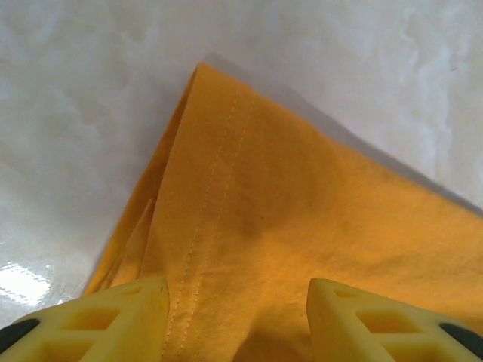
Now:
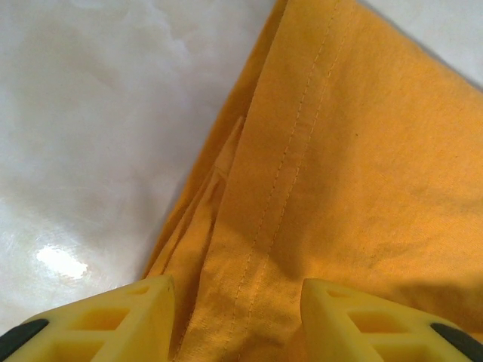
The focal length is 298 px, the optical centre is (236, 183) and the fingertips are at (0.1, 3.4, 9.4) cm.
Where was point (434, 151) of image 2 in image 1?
[338, 222]
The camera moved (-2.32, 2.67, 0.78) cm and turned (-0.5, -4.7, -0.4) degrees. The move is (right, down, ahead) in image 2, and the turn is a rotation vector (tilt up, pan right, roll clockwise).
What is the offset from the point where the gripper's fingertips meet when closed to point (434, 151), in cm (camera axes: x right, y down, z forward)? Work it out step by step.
Same point in image 1: (338, 222)
Lens distortion: small
Without the rotation = (338, 222) rotated by (0.5, 4.7, 0.4) degrees = (366, 221)
Shift in y = 221 - 151 = 70 px
Pixels from centre = 221 - 183 = 38 px
Depth = (focal length × move down - pixels from centre × move ahead) / shift = (298 × 2.67 - 38 × 0.78) / 70 = (795.66 - 29.64) / 70 = 766.02 / 70 = 10.9 cm
Right of the camera = (x - centre x) × depth / focal length = (434 - 236) × 10.9 / 298 = 7.2 cm
Down from the camera = (y - centre y) × depth / focal length = (151 - 183) × 10.9 / 298 = -1.2 cm
Offset = (right, down, depth) - fingertips = (7.2, -1.2, 10.9) - (0.1, 3.4, 9.4) = (7.1, -4.6, 1.5) cm
Would the fingertips close on that exact spot? no
